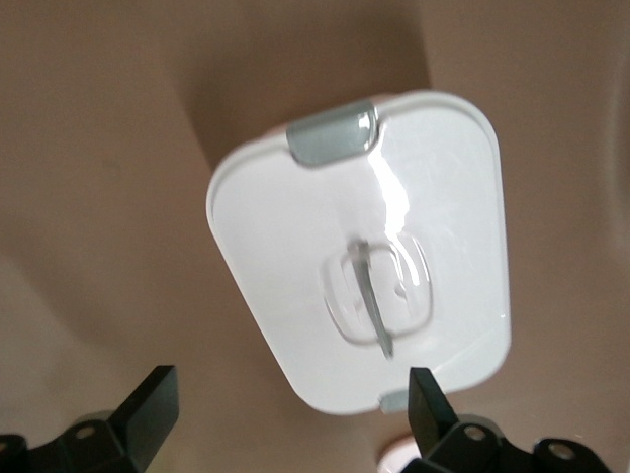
> Is the point at (124,432) further back in the scene than the box @ (365,248)? Answer yes or no.
No
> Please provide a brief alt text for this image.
White lidded container on a brown surface
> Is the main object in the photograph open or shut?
Shut
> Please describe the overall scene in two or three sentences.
A white container with rounded corners, grey clips at its edges and a grey piece at the centre of its lid rests on a plain brown surface. Two black gripper fingers enter from the bottom of the frame, and part of another pale object is visible beside the right-hand finger. Light reflects off the glossy lid, and a shadow falls on the surface behind the container.
> distance from camera to the point at (586,420) (cm)?
About 72.6cm
